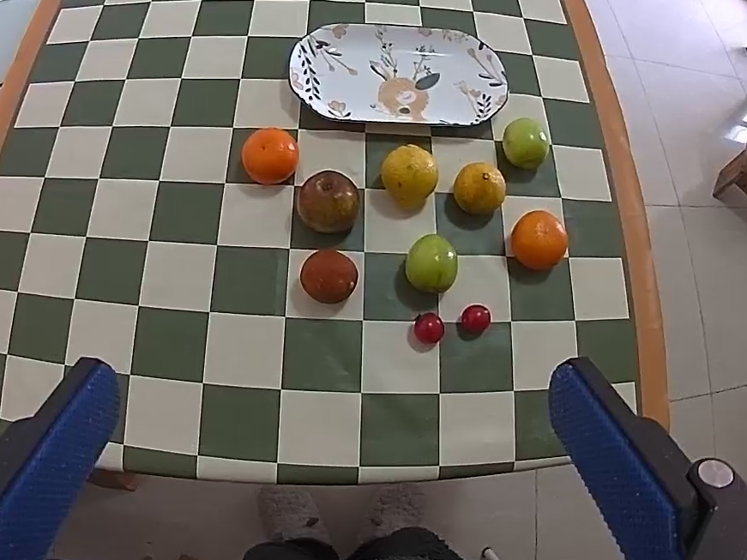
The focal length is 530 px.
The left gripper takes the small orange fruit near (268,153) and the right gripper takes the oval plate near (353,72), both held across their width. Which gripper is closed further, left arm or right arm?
left arm
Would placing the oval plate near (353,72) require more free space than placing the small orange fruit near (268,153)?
yes
